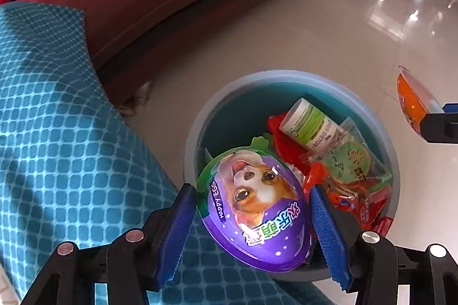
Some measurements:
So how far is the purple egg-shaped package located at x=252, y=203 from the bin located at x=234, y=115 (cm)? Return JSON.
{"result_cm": 19.2}
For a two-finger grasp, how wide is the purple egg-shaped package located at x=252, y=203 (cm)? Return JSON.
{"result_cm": 4.7}
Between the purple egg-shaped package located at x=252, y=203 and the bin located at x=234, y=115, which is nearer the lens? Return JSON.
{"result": "purple egg-shaped package"}
